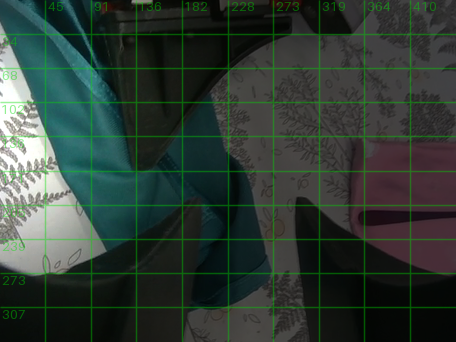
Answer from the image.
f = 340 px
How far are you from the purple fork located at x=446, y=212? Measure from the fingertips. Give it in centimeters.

21.1 cm

